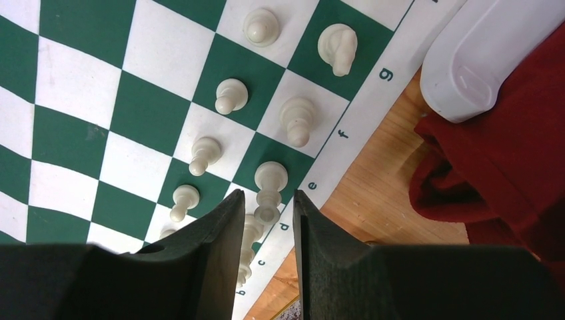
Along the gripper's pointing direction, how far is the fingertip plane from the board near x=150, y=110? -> About 36 mm.
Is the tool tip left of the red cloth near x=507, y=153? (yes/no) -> yes
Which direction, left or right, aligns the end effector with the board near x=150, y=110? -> That's left.
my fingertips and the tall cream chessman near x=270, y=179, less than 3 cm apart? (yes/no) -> yes
